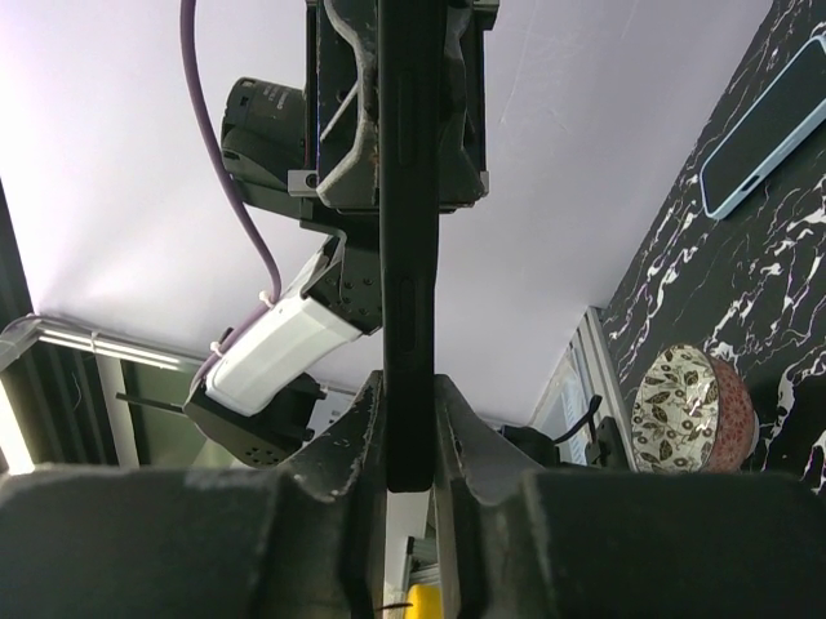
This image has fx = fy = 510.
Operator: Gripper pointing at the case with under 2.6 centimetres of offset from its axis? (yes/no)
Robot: no
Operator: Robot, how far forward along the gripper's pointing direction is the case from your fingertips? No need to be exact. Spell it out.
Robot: one centimetre
